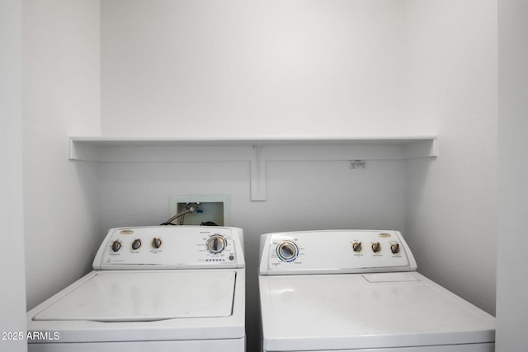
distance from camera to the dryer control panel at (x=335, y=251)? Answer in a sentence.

The camera is 1.4 metres from the dryer control panel at (x=335, y=251).

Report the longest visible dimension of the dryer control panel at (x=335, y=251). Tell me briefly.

0.6 metres.

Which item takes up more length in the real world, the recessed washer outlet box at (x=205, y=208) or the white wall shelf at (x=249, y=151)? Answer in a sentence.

That would be the white wall shelf.

